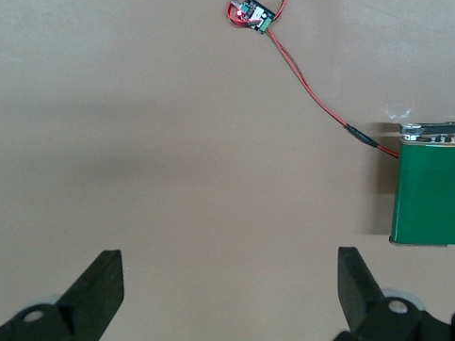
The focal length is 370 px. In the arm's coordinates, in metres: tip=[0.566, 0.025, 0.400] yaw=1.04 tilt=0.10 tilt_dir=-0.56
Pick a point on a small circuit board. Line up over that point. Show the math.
Small circuit board: pixel (253, 13)
Where the gripper would land: (249, 109)
Gap right in the image ≈ 0.009 m
Gap up in the image ≈ 0.143 m
Image right, in the arm's axes = (cos(yaw), sin(yaw)) = (cos(1.04), sin(1.04)) = (0.506, 0.862)
Image up, in the arm's axes = (-sin(yaw), cos(yaw)) = (-0.862, 0.506)
Move = gap right * image right + gap up * image up = 0.009 * (0.506, 0.862) + 0.143 * (-0.862, 0.506) = (-0.119, 0.080) m
New position = tip + move = (0.566, 0.025) + (-0.119, 0.080) = (0.447, 0.105) m
Length of the move = sqrt((-0.119)^2 + 0.080^2) = 0.143 m
Lined up to begin with (within 0.02 m)? 0.143 >= 0.02, so no
